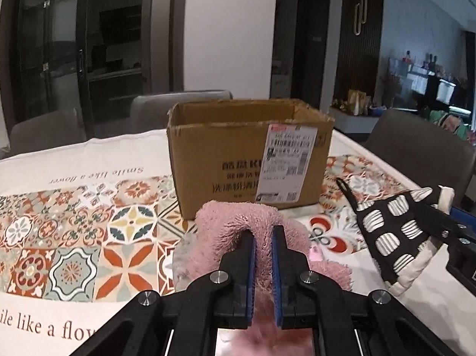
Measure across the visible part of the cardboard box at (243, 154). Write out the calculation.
Physical size ≈ 22.7 cm
Endpoints: (170, 163), (329, 145)
Size in pixels = √((329 − 170)² + (163 − 145)²) = 160 px
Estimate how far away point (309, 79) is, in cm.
308.4
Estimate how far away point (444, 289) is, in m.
0.229
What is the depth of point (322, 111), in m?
2.851
